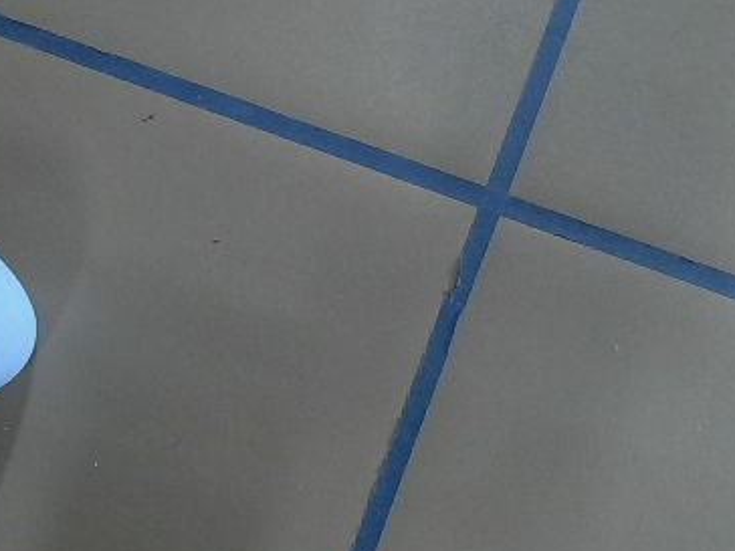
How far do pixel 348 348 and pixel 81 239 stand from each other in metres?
0.13

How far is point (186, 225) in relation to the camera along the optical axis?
41.7 centimetres

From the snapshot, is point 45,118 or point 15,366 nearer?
point 15,366

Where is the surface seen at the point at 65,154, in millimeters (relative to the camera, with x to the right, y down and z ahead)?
(-136, -55, 421)

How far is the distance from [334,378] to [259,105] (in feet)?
0.42

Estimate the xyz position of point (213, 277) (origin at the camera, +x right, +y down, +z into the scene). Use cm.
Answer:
(-6.9, 0.1, 41.3)

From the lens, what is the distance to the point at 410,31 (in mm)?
434

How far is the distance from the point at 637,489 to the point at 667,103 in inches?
6.76

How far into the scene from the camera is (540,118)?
428mm

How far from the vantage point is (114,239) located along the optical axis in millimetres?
415

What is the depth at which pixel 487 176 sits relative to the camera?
16.64 inches

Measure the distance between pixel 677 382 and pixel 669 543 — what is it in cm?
6.9

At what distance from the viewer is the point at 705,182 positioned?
42.4 cm

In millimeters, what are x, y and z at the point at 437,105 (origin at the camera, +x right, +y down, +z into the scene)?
(31, -76, 428)

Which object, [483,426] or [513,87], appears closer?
[483,426]

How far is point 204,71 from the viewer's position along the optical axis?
429 mm

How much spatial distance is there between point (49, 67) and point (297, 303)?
0.516 ft

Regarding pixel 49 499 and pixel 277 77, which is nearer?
pixel 49 499

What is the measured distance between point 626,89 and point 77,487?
300mm

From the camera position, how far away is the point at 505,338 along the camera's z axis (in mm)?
410

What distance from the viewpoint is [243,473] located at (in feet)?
1.30
